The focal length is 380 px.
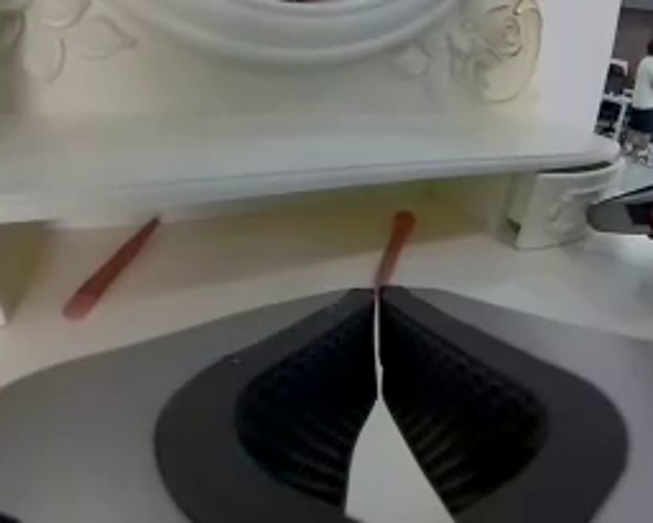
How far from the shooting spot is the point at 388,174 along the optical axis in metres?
0.242

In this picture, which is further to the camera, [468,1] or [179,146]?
[468,1]

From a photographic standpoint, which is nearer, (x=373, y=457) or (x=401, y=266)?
(x=373, y=457)

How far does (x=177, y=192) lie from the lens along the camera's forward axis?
19.0cm

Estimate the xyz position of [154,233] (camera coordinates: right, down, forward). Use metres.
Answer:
(-0.135, -0.016, 0.302)

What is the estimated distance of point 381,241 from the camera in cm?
33.3

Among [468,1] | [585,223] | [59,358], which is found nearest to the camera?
[59,358]

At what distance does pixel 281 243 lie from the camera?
317 millimetres

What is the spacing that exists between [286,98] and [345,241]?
0.426ft

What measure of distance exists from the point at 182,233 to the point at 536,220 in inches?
12.20

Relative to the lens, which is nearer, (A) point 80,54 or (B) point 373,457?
(B) point 373,457

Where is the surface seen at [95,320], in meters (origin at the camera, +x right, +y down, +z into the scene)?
(-0.136, 0.042, 0.228)

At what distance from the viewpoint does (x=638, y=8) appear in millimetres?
3025

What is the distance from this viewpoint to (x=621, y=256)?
1.083 feet

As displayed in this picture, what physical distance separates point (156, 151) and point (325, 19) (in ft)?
0.532

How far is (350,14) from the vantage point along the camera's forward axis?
10.28 inches

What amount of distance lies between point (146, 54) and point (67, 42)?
5.7 centimetres

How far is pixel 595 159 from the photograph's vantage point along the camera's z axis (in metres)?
0.319

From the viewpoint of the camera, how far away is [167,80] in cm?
25.5

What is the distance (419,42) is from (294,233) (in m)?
0.214

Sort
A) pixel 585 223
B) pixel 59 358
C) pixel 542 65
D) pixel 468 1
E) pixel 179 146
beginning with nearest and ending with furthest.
pixel 59 358
pixel 179 146
pixel 468 1
pixel 585 223
pixel 542 65

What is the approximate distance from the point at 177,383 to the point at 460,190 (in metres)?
0.308

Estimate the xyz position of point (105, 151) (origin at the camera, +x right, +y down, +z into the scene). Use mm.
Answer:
(-133, -57, 212)
